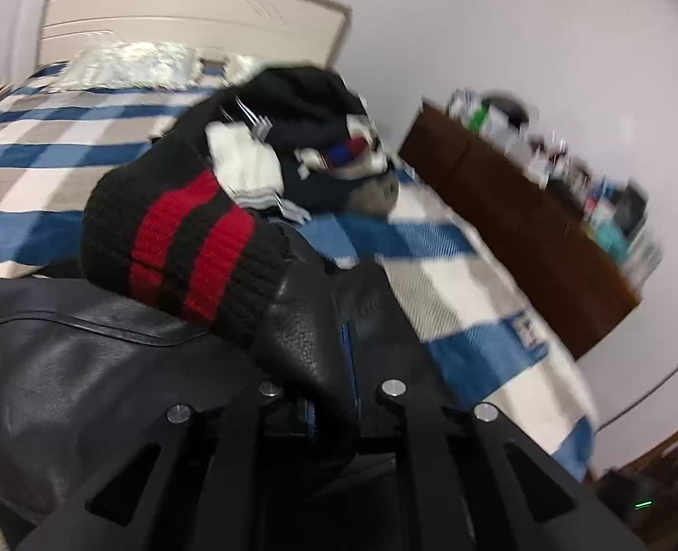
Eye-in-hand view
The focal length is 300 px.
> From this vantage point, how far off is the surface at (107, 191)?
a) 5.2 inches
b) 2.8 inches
b
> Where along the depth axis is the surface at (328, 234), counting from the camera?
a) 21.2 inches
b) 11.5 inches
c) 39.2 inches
a
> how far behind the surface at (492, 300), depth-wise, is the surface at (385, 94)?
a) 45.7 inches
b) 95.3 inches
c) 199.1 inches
a
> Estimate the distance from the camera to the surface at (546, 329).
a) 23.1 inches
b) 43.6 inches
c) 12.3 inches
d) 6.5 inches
a
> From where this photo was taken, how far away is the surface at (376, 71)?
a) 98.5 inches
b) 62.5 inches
b
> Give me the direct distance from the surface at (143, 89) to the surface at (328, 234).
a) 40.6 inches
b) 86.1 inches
a
